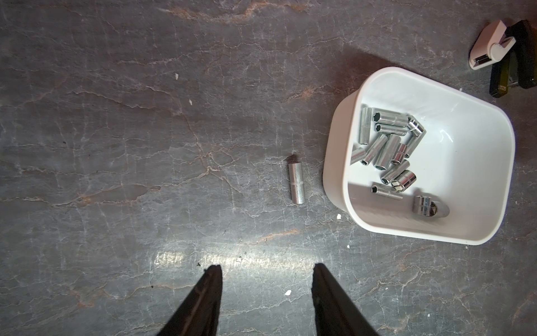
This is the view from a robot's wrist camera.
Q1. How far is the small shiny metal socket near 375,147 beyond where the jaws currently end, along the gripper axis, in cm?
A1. 18.3

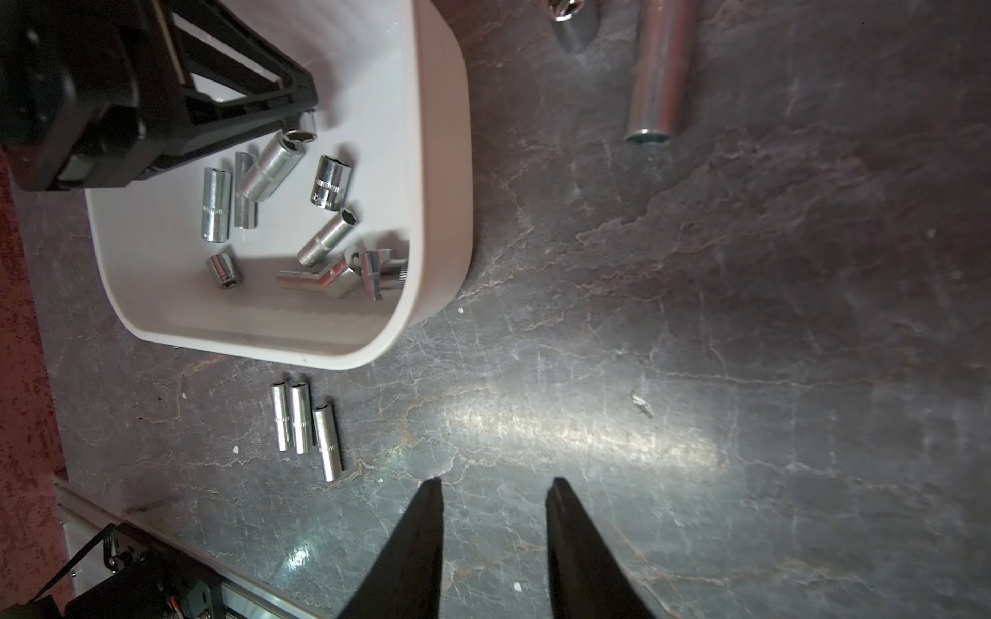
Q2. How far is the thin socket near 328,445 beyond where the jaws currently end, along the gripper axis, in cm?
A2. 10.9

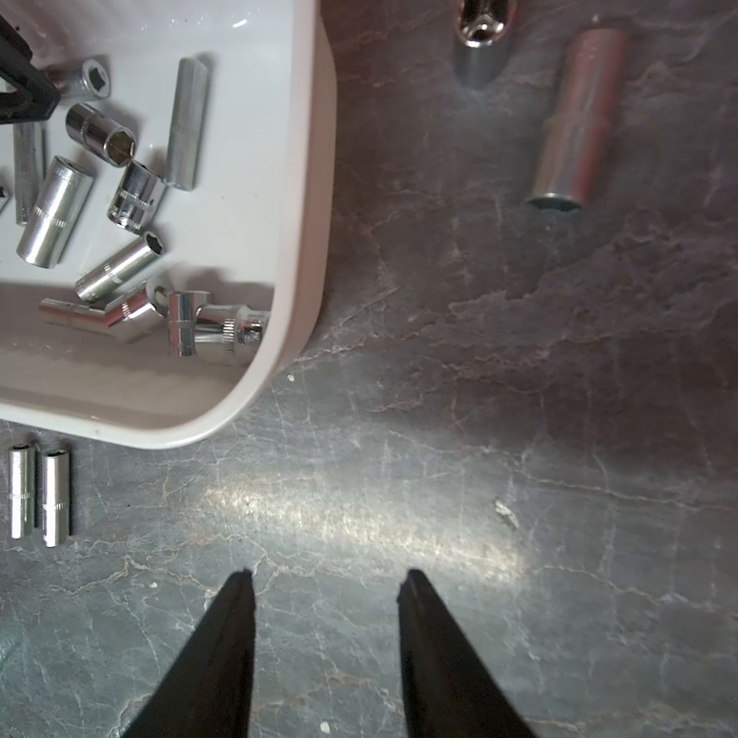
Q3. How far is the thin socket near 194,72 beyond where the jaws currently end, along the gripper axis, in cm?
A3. 14.7

